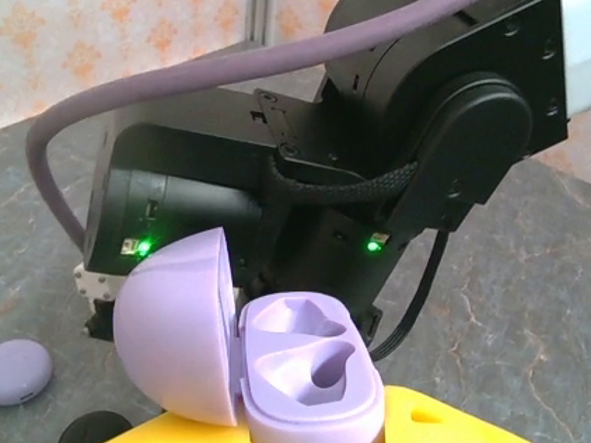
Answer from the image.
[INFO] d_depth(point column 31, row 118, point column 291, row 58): 531 mm
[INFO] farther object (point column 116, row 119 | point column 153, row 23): point column 153, row 23
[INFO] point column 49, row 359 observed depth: 405 mm
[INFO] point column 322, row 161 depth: 183 mm
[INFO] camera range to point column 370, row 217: 193 mm
